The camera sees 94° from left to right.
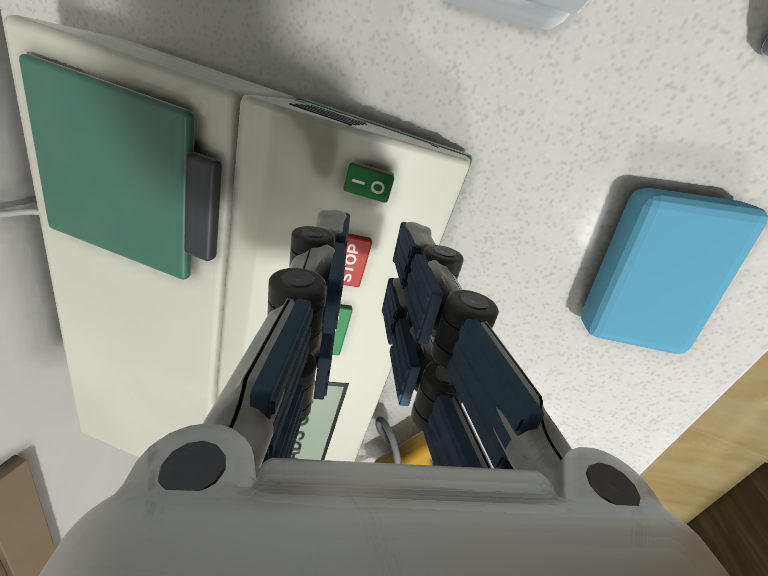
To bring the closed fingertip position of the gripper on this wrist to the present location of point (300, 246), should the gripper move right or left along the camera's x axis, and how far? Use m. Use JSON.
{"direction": "left", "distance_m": 0.021}

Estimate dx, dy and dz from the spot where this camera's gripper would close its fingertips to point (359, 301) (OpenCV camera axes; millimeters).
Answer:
(-10, 10, 94)

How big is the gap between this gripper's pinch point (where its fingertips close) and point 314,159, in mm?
85

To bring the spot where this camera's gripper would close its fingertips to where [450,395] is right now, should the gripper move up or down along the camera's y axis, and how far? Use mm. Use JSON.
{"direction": "down", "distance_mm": 33}

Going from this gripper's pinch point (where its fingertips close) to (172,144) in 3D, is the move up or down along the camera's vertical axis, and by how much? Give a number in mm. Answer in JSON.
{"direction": "up", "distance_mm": 74}

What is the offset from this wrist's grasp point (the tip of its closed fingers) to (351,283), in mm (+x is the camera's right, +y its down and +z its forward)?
(-14, -2, 80)

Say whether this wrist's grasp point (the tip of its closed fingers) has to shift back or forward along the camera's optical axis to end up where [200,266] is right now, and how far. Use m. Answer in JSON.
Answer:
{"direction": "forward", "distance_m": 0.077}

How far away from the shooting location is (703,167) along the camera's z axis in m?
0.214

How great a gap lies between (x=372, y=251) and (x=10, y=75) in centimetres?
35.8

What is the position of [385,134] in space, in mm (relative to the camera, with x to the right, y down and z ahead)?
(1, -85, 198)

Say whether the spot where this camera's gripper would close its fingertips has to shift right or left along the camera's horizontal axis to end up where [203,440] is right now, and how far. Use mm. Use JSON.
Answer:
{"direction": "left", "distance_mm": 19}

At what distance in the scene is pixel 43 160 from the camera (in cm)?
20.8

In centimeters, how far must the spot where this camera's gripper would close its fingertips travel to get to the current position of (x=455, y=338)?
5.7

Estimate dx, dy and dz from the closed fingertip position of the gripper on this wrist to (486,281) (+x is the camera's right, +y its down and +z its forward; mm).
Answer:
(85, -4, 127)

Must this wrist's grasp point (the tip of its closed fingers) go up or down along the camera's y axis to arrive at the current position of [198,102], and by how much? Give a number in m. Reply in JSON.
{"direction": "up", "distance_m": 0.094}

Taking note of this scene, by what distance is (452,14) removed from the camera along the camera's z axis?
21.1 cm

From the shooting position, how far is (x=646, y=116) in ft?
0.691

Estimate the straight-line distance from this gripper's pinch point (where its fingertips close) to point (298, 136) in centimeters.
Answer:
9.2

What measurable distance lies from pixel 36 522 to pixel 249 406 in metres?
0.686
